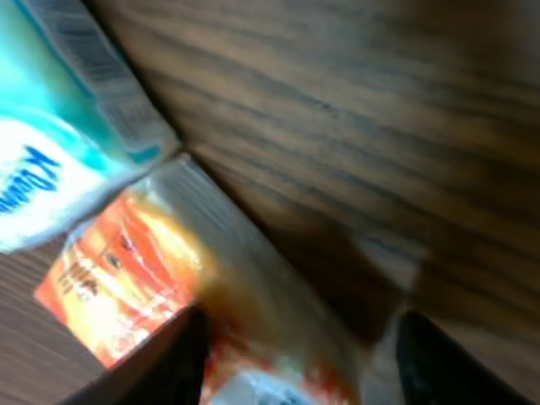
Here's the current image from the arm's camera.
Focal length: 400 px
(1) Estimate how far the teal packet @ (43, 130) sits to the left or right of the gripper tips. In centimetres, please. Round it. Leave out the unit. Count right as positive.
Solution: -5
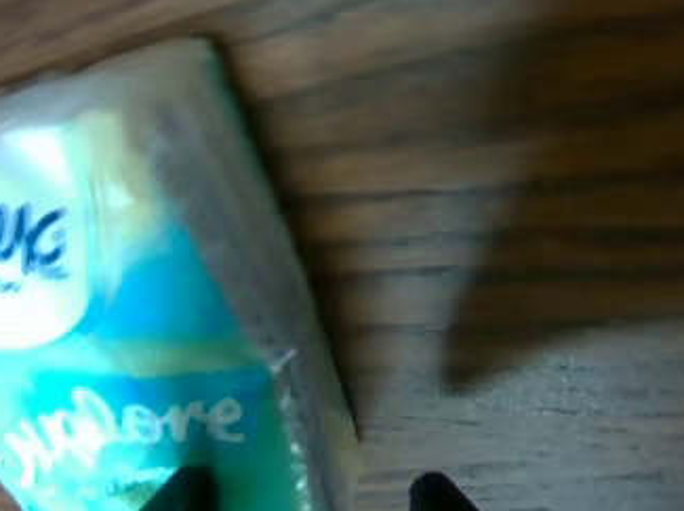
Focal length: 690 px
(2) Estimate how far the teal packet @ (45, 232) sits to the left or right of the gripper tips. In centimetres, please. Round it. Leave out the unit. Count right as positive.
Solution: -3
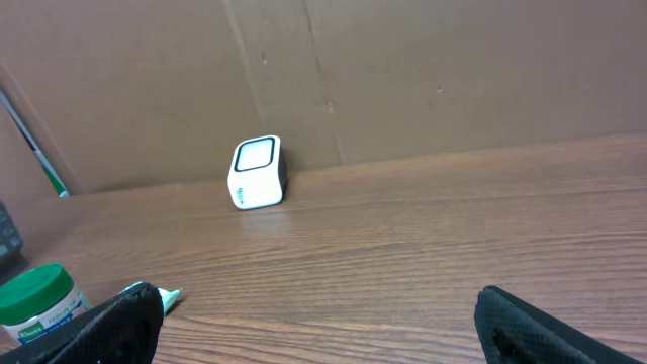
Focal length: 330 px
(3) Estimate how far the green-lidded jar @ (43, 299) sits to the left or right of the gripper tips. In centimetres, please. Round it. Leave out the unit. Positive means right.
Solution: -28
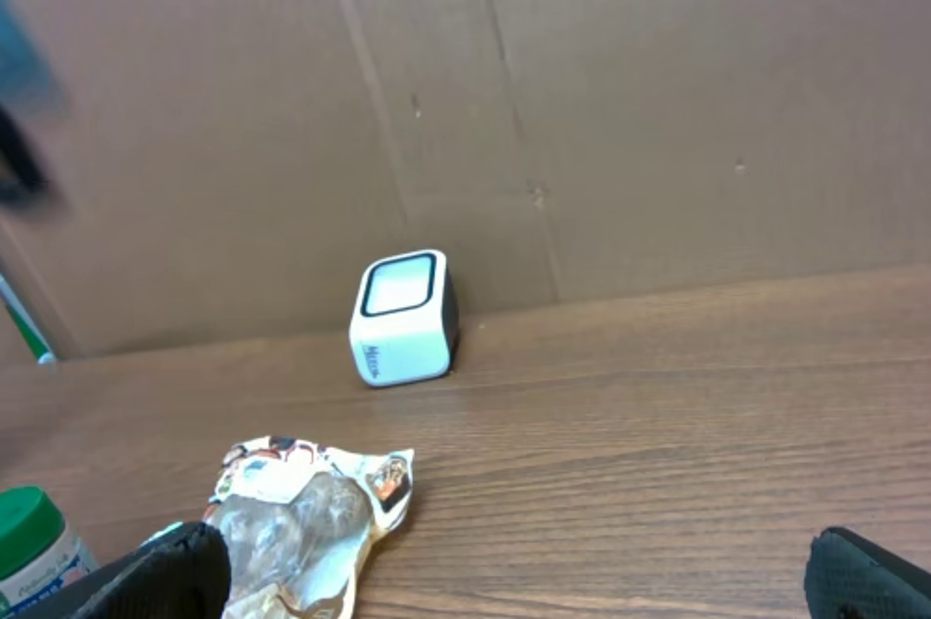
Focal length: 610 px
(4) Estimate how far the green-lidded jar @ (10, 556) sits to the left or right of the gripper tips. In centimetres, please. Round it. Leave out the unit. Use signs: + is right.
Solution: -28
